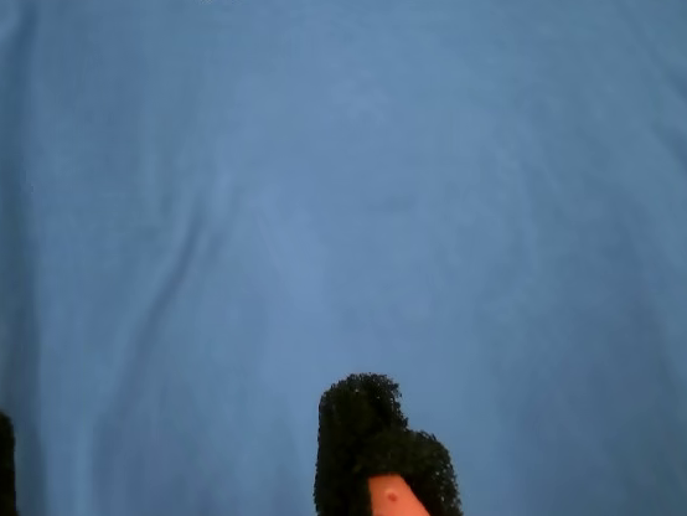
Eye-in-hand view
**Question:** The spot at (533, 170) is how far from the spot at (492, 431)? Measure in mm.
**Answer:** Around 126 millimeters.

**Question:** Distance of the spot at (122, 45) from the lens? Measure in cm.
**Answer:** I'd say 22.4 centimeters.

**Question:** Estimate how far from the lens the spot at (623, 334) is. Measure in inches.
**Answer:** 8.2 inches, roughly.

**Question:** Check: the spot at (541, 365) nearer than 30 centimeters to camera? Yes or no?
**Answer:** yes

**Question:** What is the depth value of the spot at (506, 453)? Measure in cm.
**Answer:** Depth: 20.3 centimeters.

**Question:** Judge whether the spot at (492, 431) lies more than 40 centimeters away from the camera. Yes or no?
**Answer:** no

